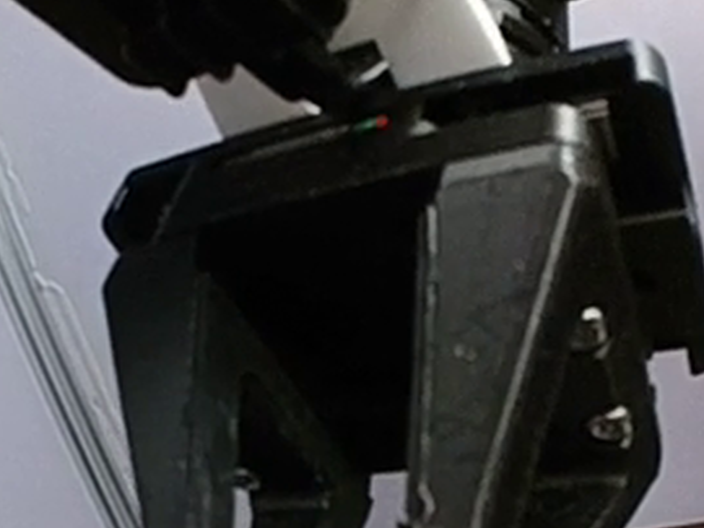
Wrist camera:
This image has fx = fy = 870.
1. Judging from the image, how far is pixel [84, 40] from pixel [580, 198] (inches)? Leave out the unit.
2.5
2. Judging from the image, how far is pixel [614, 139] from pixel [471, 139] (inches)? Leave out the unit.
0.9
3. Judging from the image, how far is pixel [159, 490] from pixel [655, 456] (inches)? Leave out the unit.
3.1
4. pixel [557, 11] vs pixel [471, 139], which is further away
pixel [557, 11]
